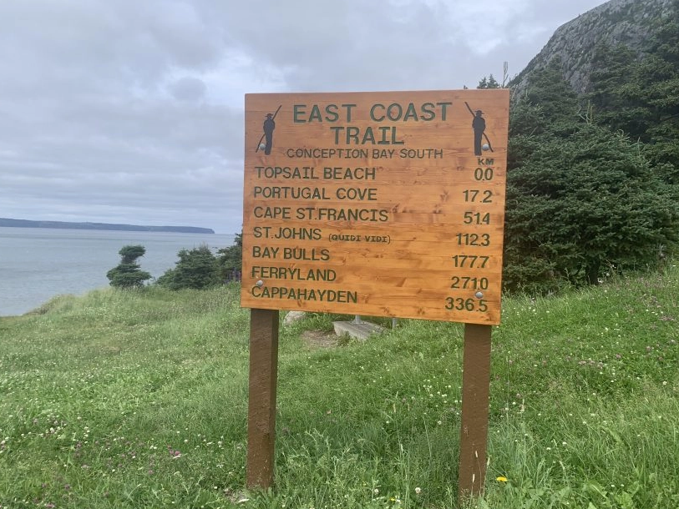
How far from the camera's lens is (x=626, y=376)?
3.95m

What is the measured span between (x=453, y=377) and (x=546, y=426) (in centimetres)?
146

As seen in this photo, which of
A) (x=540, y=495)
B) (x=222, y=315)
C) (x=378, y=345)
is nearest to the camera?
(x=540, y=495)

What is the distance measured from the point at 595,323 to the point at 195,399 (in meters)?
4.95

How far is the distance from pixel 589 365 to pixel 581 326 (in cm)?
129

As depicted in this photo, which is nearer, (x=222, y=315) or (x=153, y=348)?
(x=153, y=348)

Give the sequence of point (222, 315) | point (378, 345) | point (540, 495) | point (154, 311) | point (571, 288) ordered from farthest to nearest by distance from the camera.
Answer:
point (154, 311) → point (222, 315) → point (571, 288) → point (378, 345) → point (540, 495)

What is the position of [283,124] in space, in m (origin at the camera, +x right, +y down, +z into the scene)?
(-0.38, -0.89, 3.04)

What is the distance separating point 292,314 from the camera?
457 inches

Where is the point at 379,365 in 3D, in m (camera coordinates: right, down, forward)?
(0.51, 1.41, 5.67)

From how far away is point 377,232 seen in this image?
2876 mm

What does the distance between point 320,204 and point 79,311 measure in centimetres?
1735

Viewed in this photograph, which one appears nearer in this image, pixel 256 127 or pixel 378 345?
pixel 256 127

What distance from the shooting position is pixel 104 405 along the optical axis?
17.5 ft

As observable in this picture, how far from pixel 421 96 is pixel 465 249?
3.29 ft

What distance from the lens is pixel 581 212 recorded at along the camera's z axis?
7806 mm

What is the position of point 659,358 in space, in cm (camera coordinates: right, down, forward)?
(295, 96, 412)

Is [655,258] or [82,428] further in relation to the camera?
[655,258]

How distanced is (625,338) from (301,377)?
3.82m

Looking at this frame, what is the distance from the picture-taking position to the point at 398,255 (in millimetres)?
2836

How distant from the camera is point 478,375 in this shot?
2707mm

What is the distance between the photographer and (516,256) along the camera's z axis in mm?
8470

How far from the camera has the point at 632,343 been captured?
455 cm
